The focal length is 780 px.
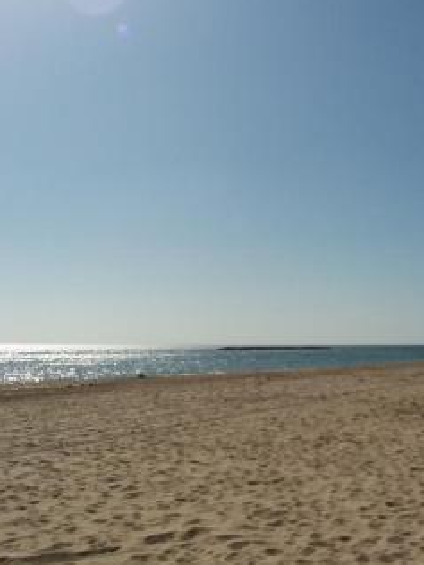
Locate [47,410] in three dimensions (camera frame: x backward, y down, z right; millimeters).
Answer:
(-23623, 3871, -4831)

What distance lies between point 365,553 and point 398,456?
17.1ft

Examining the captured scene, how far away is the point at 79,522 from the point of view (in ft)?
25.3

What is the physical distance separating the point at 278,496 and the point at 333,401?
1605cm

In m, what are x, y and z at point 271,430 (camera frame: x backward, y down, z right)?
(-15.47, 3.00, 1.22)

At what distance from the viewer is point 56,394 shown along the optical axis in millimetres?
33776

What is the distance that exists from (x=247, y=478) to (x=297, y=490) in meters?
1.14

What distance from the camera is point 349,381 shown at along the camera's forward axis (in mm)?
38269

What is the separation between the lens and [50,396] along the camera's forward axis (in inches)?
1276

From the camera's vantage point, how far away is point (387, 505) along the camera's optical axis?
25.8 feet

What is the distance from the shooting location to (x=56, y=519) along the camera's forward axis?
791 cm

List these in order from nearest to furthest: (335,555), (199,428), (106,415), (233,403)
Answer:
1. (335,555)
2. (199,428)
3. (106,415)
4. (233,403)

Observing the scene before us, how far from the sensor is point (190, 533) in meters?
7.04

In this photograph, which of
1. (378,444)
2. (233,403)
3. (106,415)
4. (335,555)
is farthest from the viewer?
(233,403)

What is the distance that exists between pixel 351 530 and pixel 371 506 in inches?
38.4

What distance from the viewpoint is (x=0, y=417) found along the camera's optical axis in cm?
2116

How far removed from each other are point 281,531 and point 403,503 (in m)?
1.68

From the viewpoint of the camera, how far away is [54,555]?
658cm

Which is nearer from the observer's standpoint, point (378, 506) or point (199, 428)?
point (378, 506)

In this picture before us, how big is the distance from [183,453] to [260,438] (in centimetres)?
206

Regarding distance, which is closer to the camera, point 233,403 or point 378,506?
point 378,506

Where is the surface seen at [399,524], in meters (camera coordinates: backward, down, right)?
(-7.01, 2.29, 1.77)

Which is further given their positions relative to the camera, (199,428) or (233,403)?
(233,403)
